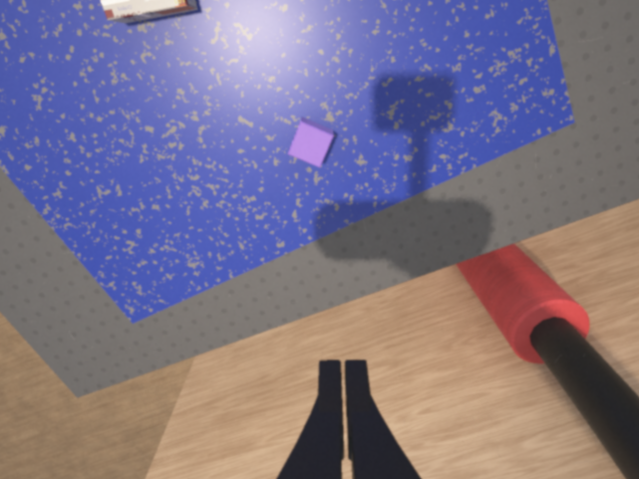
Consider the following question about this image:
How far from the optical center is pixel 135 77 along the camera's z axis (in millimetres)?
352

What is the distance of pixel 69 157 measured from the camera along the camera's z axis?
1.252ft

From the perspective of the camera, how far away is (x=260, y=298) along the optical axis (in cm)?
44.9

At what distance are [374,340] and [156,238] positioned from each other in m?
0.375

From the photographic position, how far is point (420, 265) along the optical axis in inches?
17.01

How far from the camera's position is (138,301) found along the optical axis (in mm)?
448

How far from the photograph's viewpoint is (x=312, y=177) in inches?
15.35

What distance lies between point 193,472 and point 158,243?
0.341 metres

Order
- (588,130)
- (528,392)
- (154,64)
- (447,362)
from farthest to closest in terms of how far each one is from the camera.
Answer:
(447,362) > (528,392) > (588,130) > (154,64)

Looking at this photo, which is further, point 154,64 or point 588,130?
point 588,130

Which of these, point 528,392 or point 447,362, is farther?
point 447,362

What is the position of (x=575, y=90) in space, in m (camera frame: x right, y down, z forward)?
(0.236, -0.137, 0.356)

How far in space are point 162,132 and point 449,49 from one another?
26.9cm

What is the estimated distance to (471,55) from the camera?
34.4cm

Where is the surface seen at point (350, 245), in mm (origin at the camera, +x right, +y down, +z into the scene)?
(33, 6, 422)

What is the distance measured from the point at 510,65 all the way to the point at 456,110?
5.9 cm

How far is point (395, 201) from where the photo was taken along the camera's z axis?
40.0 cm
